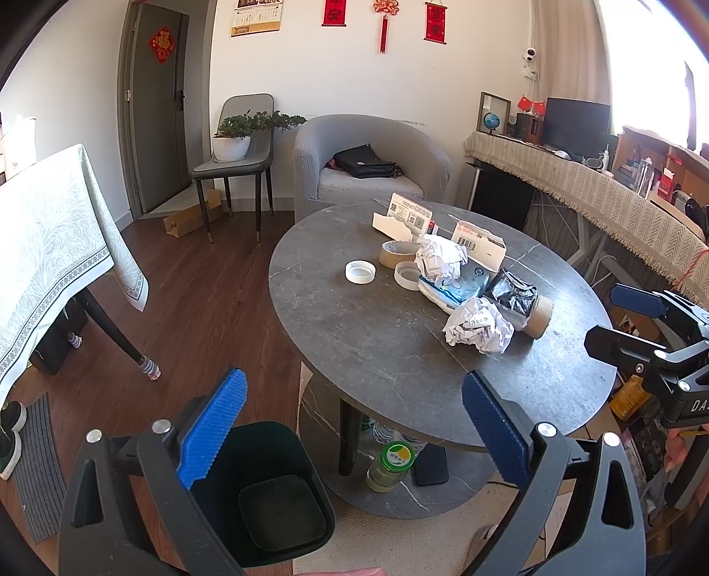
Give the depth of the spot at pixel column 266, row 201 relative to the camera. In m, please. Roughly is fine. Estimated at 1.73 m.
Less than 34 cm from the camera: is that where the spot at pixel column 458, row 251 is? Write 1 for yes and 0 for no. 1
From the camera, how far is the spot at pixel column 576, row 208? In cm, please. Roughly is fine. It's roughly 73 cm from the lens.
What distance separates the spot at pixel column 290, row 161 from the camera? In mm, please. Roughly 1555 mm from the viewpoint.
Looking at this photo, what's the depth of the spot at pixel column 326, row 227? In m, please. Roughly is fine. Approximately 0.38 m.
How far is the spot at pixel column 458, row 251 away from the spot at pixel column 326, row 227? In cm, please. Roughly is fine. The distance is about 21 cm.
